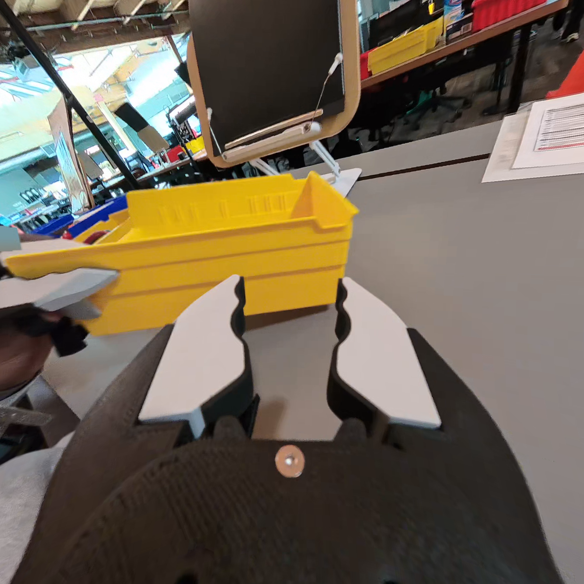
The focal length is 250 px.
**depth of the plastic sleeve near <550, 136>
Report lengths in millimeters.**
377

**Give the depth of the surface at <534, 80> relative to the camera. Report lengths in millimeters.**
2640

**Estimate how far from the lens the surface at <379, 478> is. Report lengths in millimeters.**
48

